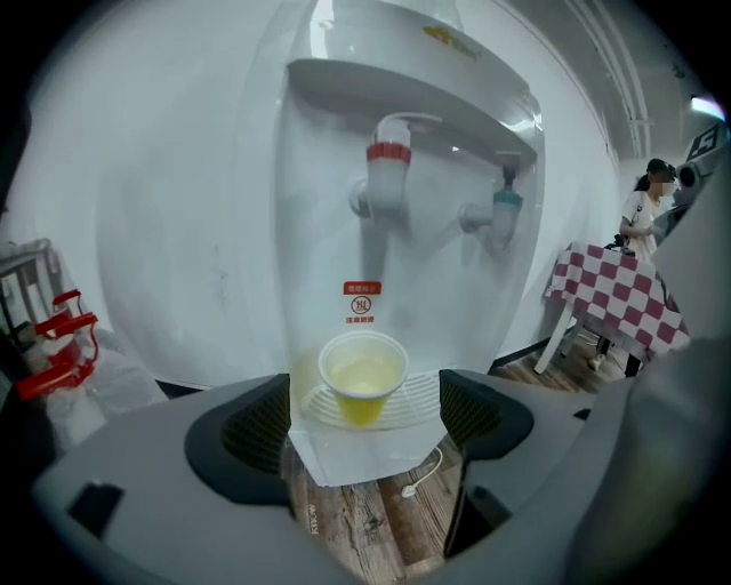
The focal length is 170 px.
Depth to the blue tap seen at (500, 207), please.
Looks like 10.6 cm.
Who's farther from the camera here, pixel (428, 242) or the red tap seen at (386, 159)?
Pixel (428, 242), it's more distant.
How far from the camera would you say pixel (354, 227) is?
It's about 12.3 cm away.
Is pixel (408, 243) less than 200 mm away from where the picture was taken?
Yes
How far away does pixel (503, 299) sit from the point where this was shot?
18.8 cm or so.
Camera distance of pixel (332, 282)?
I'd say 13.5 cm.
